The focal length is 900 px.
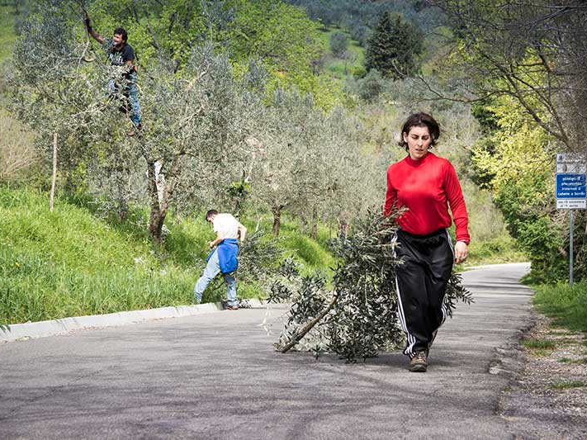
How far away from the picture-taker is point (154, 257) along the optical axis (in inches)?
856

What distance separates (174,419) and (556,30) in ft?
31.3

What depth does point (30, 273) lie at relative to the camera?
1415 cm

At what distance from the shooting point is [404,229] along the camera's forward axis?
8.02m

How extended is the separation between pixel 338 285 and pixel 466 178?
6881 centimetres

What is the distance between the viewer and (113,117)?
2097 centimetres

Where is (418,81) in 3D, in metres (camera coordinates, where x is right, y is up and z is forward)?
(2.64, 2.92, 18.81)

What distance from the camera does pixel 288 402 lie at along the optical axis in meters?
5.97

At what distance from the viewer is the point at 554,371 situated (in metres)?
8.40

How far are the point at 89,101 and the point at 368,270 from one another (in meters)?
14.4

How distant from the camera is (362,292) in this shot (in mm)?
8367

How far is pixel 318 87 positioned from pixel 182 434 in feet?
195

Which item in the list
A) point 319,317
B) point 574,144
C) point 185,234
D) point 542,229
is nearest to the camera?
point 319,317

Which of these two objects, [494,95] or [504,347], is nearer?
[504,347]

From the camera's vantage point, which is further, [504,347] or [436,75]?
[436,75]

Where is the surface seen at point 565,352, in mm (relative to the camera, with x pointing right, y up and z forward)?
(3108, -1512, 10207)

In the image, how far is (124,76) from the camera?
20840 millimetres

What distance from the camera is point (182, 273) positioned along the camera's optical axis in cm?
1996

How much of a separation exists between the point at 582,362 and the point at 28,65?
20307 mm

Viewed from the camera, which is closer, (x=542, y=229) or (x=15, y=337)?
(x=15, y=337)

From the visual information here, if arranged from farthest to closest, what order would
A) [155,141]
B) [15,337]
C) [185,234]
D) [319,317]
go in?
[185,234], [155,141], [15,337], [319,317]

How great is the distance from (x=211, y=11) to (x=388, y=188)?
48.6 meters

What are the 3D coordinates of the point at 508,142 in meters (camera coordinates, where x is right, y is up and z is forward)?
(7.83, 2.82, 32.45)
